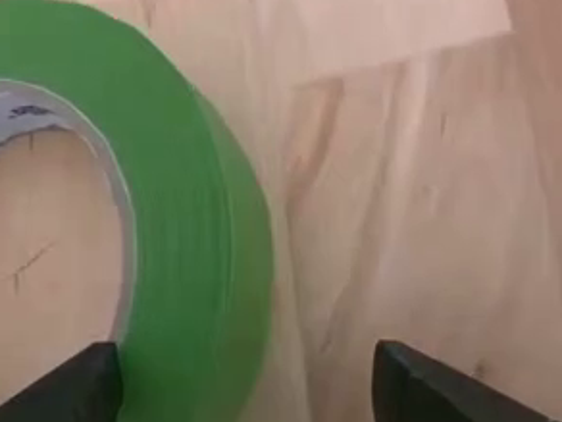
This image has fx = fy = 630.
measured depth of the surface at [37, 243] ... 0.13 m.
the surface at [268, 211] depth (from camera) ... 0.12 m.
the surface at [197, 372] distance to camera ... 0.09 m.
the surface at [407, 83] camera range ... 0.11 m.
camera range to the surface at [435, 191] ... 0.11 m.
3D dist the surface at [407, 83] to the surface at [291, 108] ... 0.02 m.
